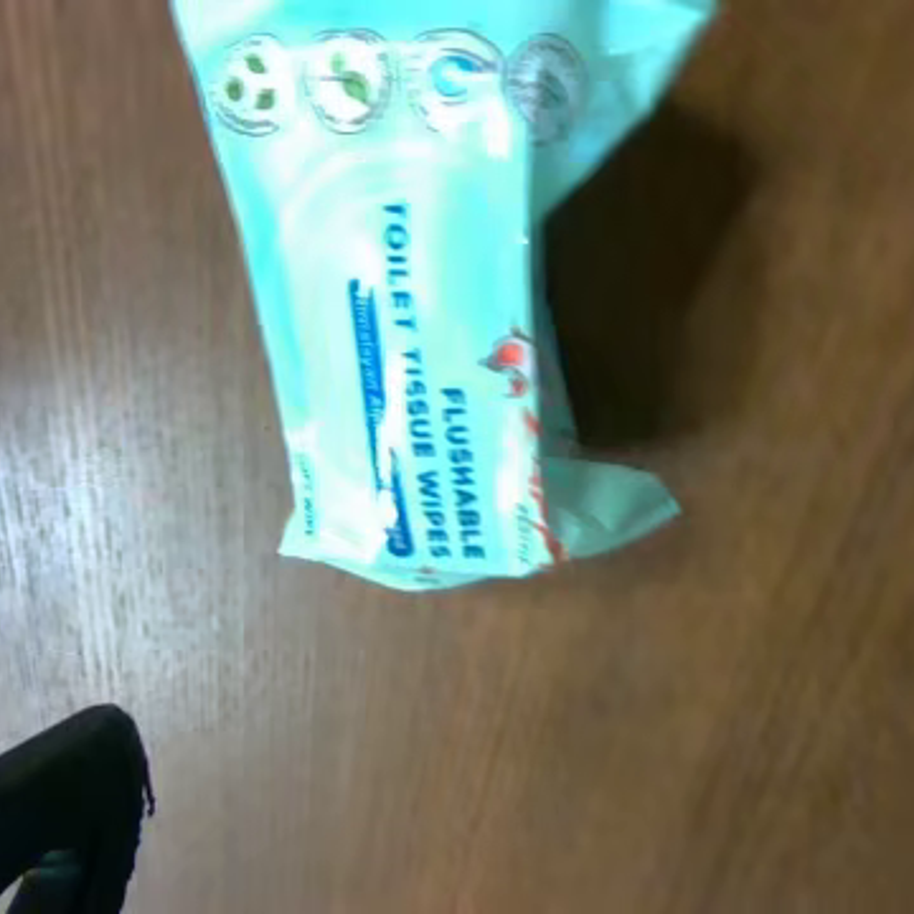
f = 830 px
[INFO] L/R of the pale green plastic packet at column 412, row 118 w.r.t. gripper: left
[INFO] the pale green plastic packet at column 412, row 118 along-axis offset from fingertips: 2.1 inches
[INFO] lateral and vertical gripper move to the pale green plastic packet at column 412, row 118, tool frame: left: 0.8 inches / up: 2.5 inches
